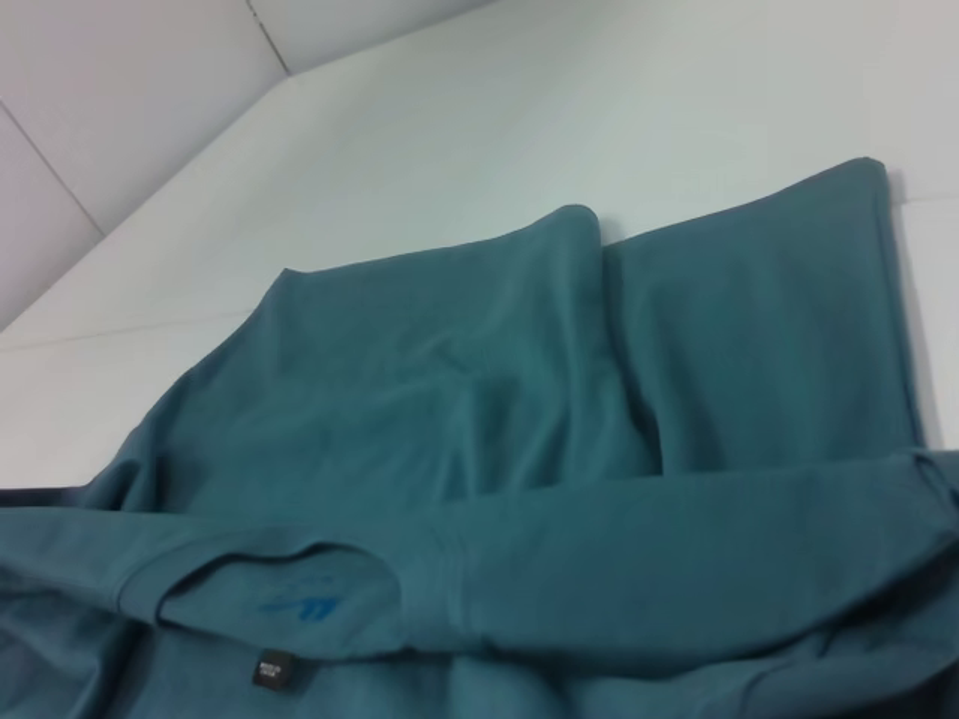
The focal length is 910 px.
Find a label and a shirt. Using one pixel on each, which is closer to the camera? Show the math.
Label: pixel (271, 671), depth ≈ 36.9 cm
Shirt: pixel (495, 435), depth ≈ 43.0 cm
Depths: 36.9 < 43.0
Closer to the camera: label
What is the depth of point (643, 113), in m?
0.661
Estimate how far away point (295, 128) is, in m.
1.070
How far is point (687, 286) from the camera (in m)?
0.457
